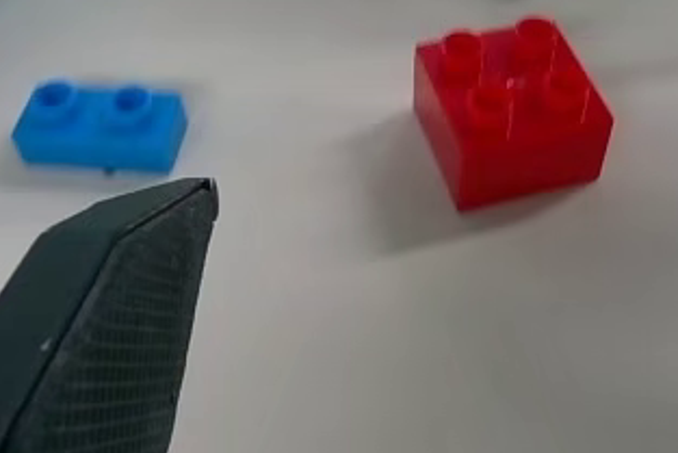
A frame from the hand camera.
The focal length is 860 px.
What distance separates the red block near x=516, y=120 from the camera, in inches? 6.7in.
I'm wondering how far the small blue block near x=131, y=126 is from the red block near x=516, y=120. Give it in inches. 3.1in.
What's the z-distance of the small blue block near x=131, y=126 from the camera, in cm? 17.6cm.
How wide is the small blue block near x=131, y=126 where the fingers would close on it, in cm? 1.7cm.
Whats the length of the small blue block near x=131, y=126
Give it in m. 0.034m.
